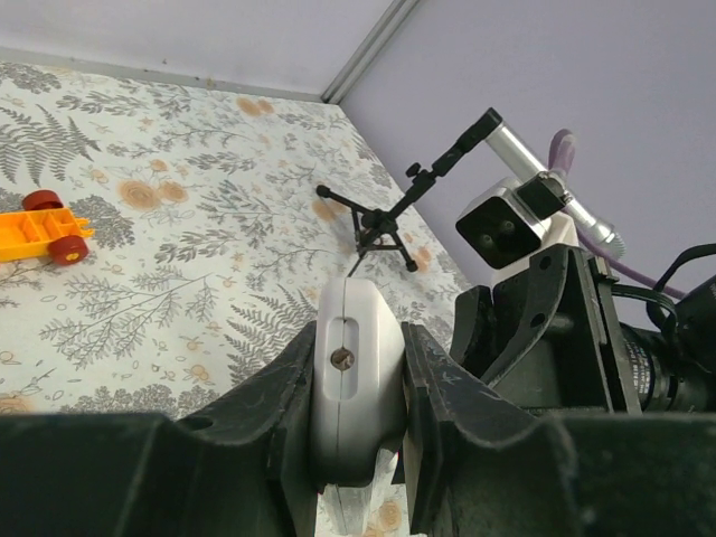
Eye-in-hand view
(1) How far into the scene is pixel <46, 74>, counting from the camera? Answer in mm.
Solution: 524 millimeters
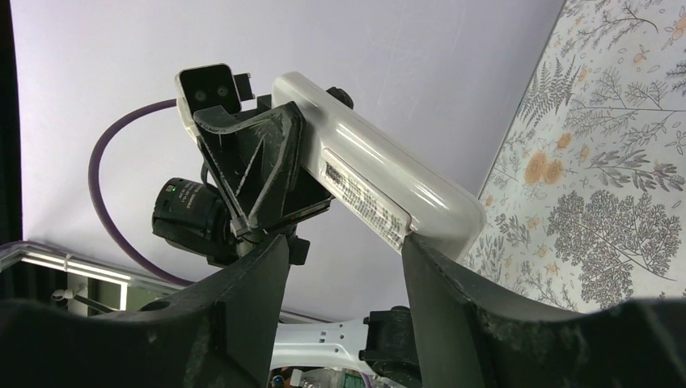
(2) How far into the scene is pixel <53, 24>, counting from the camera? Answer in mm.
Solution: 624 millimeters
